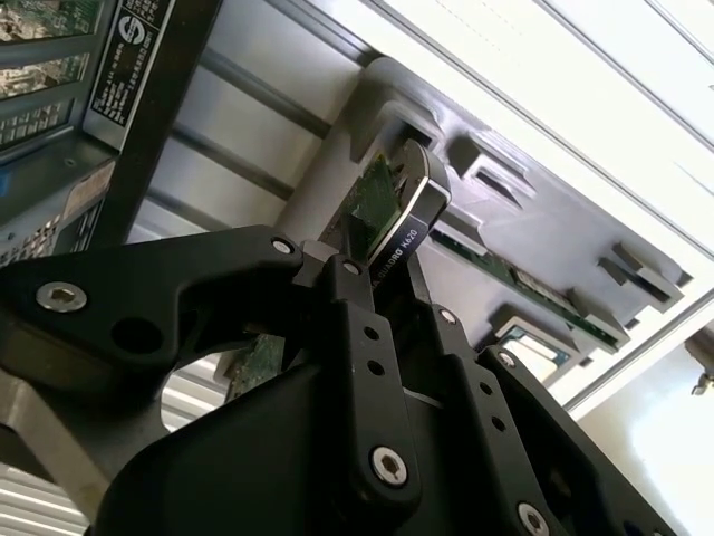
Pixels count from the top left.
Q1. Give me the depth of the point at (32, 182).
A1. around 16 cm

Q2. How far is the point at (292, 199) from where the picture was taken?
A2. around 23 cm

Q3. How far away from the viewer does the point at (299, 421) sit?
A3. around 7 cm

